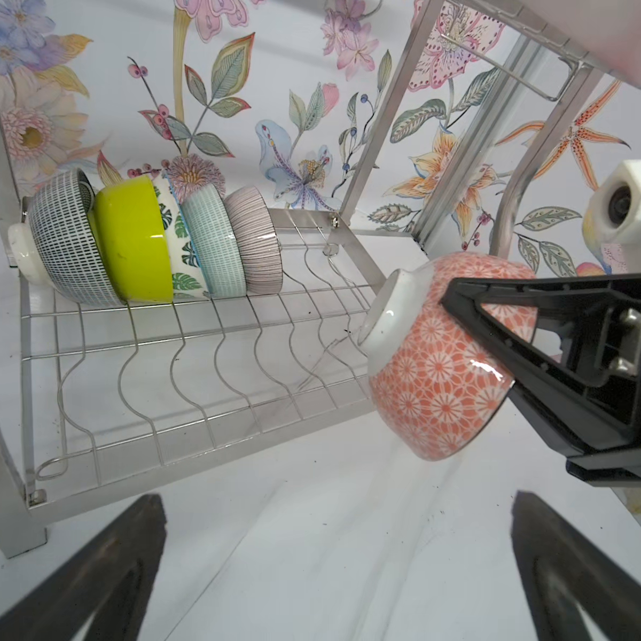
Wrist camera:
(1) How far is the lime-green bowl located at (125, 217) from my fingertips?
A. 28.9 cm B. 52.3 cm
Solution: A.
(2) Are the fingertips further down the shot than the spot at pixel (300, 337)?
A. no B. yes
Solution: B.
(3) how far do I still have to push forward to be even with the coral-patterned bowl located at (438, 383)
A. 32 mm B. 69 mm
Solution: B.
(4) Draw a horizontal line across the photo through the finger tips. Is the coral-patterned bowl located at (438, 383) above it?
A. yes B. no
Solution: A.
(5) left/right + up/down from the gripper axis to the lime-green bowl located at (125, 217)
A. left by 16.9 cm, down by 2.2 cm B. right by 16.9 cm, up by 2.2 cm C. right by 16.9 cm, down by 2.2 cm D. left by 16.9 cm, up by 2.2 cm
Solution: D.
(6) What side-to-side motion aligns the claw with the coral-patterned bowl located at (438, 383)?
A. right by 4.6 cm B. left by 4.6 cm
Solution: A.
